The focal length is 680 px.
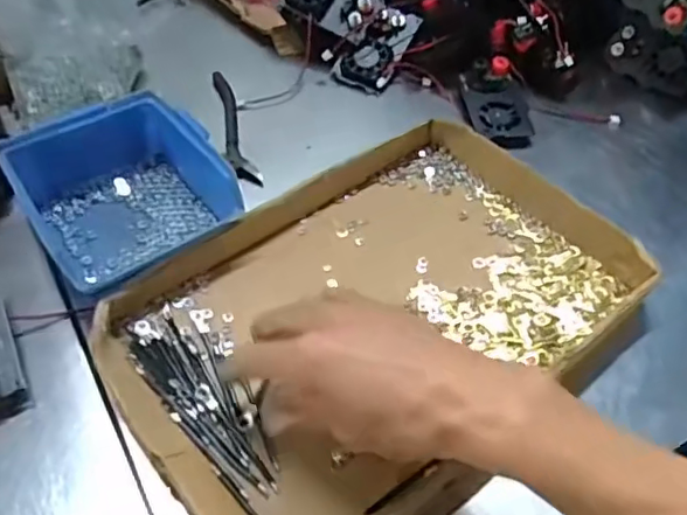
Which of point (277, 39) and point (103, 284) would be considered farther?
point (277, 39)

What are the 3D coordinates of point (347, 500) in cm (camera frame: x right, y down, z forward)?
(0.3, 13.6, 38.6)

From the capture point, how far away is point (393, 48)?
0.645m

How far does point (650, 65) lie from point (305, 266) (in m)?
0.415

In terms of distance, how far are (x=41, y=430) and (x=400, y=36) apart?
0.454 metres

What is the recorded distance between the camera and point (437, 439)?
31.7 cm

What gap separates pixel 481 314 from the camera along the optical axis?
1.531 feet

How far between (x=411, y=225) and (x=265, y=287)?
0.124 m

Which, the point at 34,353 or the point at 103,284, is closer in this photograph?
the point at 34,353

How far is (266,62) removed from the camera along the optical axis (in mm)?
666

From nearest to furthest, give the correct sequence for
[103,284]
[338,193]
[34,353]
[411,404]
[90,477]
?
[411,404] → [90,477] → [34,353] → [103,284] → [338,193]

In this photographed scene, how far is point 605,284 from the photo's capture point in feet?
1.604

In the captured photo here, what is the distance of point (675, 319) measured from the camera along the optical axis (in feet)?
1.562

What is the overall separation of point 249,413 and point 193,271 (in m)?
0.113

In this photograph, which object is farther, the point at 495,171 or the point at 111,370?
the point at 495,171

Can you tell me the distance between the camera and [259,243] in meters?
0.502

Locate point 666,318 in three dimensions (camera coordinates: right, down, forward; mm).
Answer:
(231, 44, 475)

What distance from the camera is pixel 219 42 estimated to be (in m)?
0.677

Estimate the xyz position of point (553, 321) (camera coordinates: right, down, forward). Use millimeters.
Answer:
(145, 44, 463)

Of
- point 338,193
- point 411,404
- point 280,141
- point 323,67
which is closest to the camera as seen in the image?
point 411,404

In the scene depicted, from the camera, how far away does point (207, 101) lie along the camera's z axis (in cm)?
61.7

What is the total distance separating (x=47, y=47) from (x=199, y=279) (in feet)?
0.807

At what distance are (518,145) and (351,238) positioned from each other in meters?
0.189
